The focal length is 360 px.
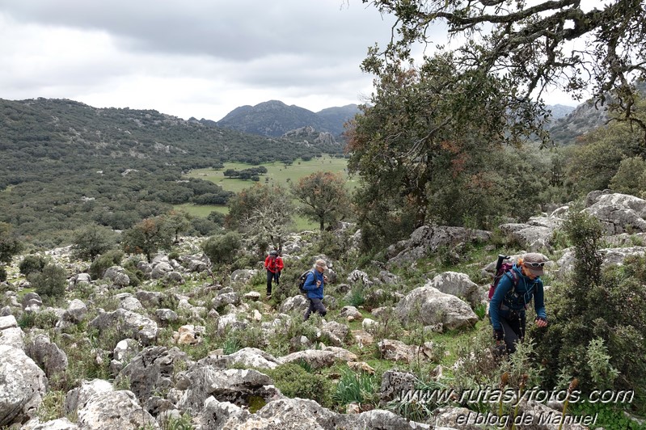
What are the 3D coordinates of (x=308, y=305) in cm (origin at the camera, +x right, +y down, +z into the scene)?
(-49, 301, 1188)

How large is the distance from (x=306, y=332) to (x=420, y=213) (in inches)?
533

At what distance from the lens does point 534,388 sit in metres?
4.72

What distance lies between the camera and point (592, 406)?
4.45m

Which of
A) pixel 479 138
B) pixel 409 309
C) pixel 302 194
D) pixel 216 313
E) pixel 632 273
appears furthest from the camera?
pixel 302 194

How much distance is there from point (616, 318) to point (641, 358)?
0.55 m

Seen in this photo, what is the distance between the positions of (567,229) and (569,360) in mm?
1915

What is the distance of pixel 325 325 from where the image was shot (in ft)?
31.9

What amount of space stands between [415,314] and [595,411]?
531cm

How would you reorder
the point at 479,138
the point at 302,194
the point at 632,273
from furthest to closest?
the point at 302,194, the point at 479,138, the point at 632,273

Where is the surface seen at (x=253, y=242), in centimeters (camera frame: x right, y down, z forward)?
(-667, 268, 3409)

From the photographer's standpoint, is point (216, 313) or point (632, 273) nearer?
point (632, 273)

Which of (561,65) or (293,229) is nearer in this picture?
(561,65)

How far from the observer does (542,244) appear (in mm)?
12453

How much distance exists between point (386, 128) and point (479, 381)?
572 centimetres

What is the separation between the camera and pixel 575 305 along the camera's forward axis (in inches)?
208

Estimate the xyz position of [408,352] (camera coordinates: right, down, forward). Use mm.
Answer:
(1758, 2811, 7289)

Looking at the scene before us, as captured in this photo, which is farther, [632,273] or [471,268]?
[471,268]

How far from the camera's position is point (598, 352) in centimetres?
427

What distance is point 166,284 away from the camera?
2403 cm

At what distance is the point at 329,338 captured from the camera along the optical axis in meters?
8.66

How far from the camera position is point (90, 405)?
4383 millimetres

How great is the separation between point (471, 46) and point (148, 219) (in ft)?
126
